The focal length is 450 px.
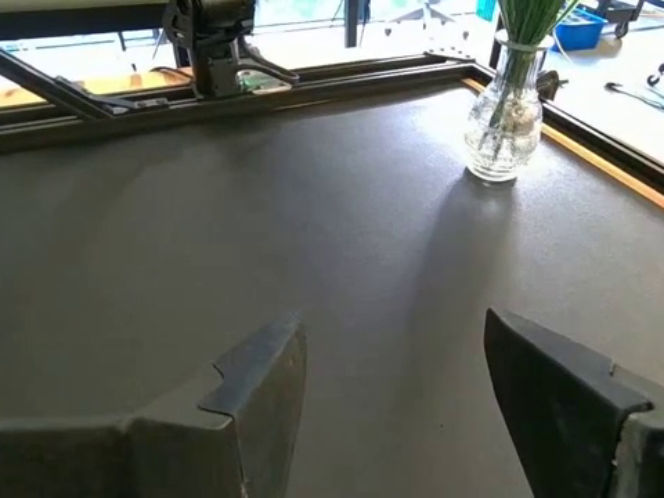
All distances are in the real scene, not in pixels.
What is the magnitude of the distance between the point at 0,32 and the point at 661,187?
1006 mm

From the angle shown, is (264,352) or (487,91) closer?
(264,352)

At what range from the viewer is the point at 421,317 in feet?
1.03

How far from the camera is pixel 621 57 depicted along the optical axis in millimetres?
3380

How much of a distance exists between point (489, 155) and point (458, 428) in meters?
0.28

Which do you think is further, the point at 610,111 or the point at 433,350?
the point at 610,111

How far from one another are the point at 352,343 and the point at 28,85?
43.3 cm

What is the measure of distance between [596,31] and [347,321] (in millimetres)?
4079

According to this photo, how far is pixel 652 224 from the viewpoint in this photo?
39.7 centimetres

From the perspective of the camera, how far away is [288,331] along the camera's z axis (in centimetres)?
9.0

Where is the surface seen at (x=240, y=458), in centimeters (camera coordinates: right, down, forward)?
(-1.2, 2.9, 6.2)

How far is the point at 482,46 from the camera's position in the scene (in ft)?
10.18

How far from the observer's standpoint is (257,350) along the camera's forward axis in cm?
8.1

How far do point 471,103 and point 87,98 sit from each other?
18.52 inches

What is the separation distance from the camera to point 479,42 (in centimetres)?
319.5

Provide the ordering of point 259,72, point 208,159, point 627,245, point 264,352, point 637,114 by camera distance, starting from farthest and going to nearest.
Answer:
point 637,114
point 259,72
point 208,159
point 627,245
point 264,352

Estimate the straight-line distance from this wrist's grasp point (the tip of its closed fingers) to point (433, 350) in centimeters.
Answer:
19.8

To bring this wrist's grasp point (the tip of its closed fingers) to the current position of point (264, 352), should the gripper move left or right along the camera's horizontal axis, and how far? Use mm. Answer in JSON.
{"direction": "left", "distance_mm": 30}

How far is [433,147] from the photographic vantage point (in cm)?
50.8

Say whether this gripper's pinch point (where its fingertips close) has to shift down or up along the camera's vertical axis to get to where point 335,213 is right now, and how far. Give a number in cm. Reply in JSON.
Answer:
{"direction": "up", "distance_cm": 5.1}

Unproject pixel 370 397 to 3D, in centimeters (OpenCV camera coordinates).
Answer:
(2.3, 8.9, 26.8)

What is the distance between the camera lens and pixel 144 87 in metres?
0.61

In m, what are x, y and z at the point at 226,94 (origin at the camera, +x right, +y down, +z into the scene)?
(-0.128, -0.188, 0.558)

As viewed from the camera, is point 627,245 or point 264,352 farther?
point 627,245

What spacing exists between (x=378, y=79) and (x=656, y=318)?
46.0 cm

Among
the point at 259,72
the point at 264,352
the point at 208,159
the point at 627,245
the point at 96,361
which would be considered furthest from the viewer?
the point at 259,72

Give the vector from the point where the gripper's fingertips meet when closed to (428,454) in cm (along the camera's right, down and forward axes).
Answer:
(3.4, 9.3, 13.3)
